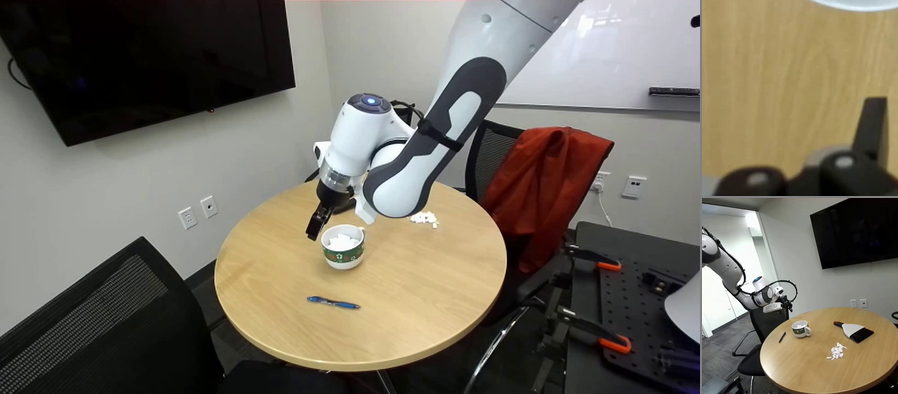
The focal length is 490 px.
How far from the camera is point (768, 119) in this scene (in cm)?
55.4

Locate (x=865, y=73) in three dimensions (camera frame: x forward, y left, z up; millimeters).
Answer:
(444, -59, 22)

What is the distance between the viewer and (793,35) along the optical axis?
17.17 inches

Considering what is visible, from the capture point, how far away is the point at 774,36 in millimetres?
444

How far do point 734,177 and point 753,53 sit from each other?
0.361m

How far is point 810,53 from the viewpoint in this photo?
0.448 meters

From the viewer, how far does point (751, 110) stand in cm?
55.1

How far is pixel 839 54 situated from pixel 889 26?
0.204 ft

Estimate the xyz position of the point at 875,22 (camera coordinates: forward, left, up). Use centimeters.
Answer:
(38.9, -5.9, 6.1)

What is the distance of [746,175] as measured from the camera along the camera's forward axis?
115 mm

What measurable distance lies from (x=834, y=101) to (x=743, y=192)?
0.385m

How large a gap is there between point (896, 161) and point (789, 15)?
0.225 meters

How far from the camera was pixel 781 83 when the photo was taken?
496mm

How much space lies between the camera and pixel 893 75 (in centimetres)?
43.3

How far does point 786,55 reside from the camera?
0.461 meters

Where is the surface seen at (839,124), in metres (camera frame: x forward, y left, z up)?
(0.520, -0.041, -0.028)
